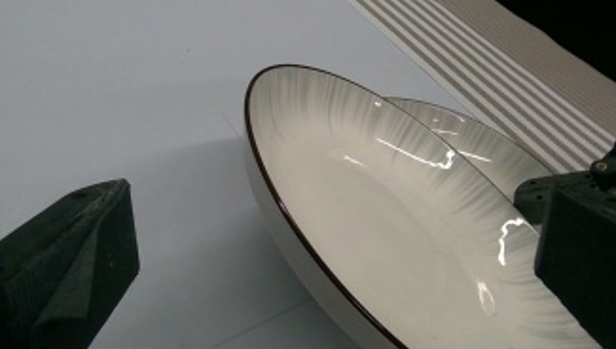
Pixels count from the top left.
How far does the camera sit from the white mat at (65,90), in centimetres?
Approximately 24.9 cm.

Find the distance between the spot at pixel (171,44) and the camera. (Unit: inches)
12.3 in, roughly.

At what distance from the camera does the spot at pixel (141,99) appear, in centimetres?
About 26.3 cm from the camera.

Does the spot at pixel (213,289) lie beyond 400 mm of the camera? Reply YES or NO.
NO

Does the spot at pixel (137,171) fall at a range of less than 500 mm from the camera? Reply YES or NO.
YES

